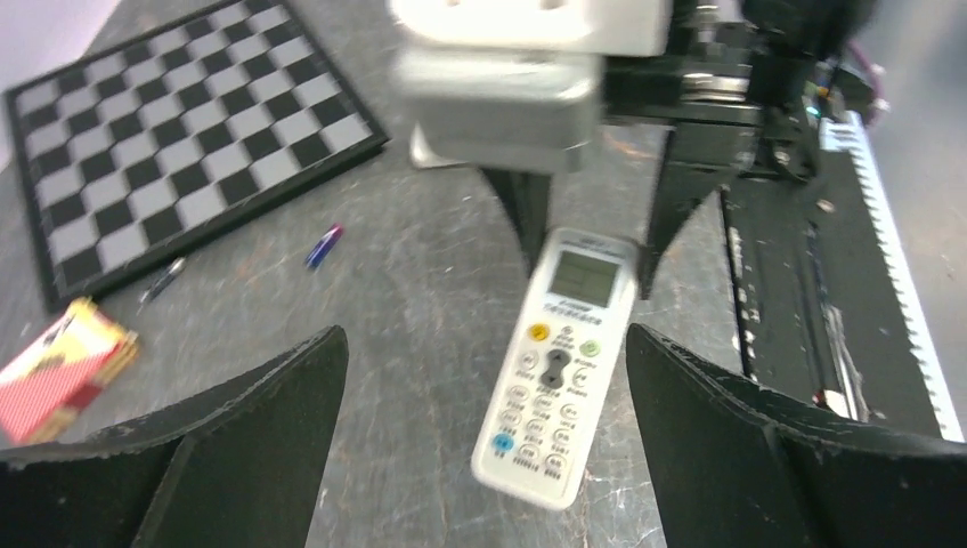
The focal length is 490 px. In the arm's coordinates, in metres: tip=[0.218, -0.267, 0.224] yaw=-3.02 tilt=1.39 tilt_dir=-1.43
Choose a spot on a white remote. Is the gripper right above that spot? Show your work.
White remote: at (531, 450)
Spot straight below the gripper: (507, 407)
Gap right in the picture ≈ 0.010 m
Gap up in the picture ≈ -0.019 m
Picture right, in the arm's axes = (cos(yaw), sin(yaw)) = (cos(-3.02), sin(-3.02)) = (-0.993, -0.121)
Picture up, in the arm's axes = (-sin(yaw), cos(yaw)) = (0.121, -0.993)
Move = gap right × picture right + gap up × picture up = 0.010 × (-0.993, -0.121) + (-0.019) × (0.121, -0.993) = (-0.012, 0.018) m
Target = tip + move = (0.218, -0.267) + (-0.012, 0.018) = (0.206, -0.249) m
Length of the move = √((-0.012)² + 0.018²) = 0.022 m
Lined up (within 0.02 m)? 0.022 ≥ 0.02, so no
